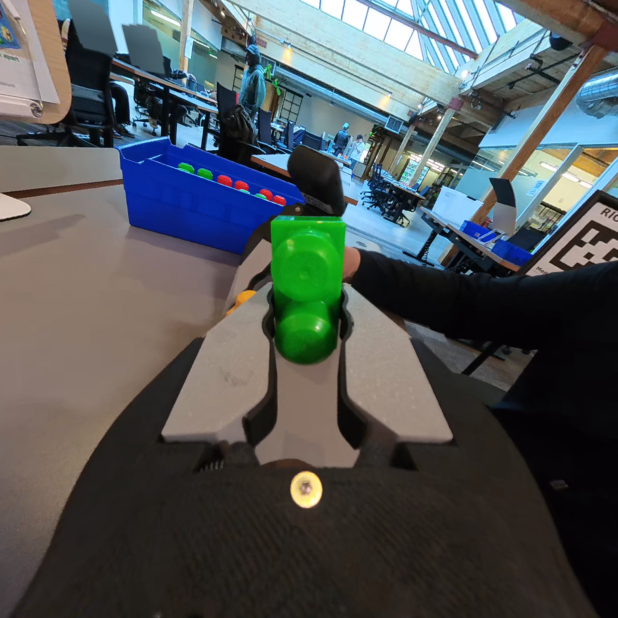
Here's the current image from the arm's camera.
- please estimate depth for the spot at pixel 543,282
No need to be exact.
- 15 inches
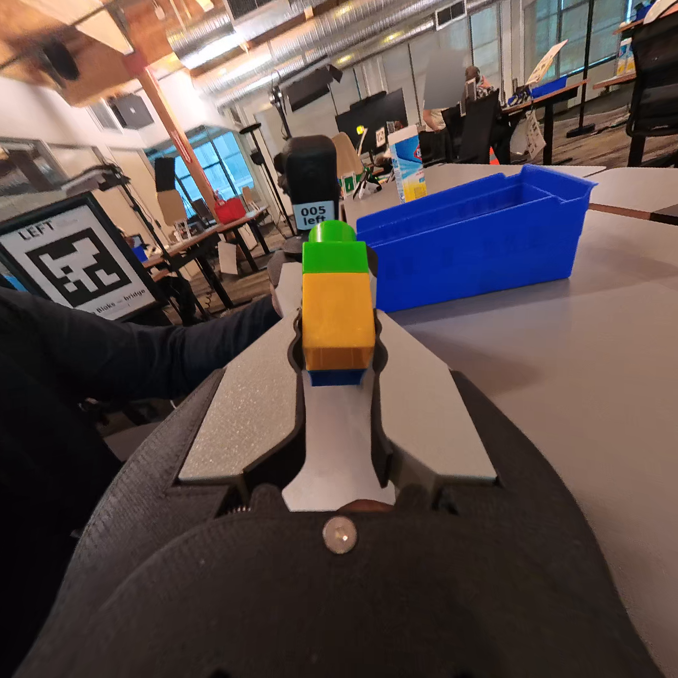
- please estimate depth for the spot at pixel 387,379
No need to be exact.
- 4 inches
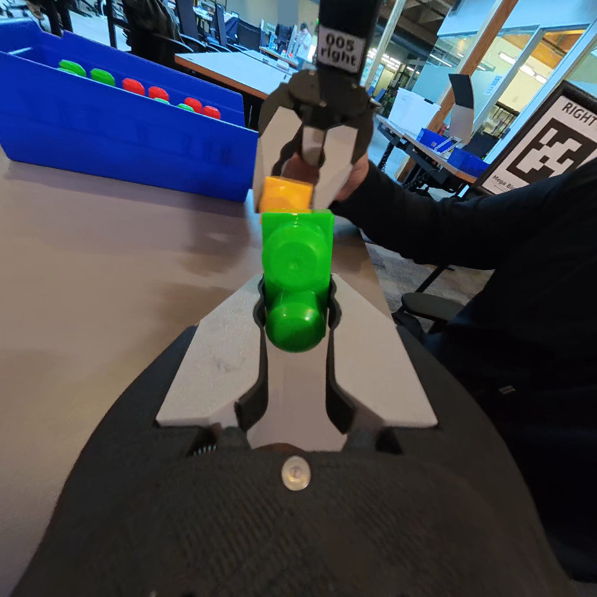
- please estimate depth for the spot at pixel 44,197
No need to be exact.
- 10 inches
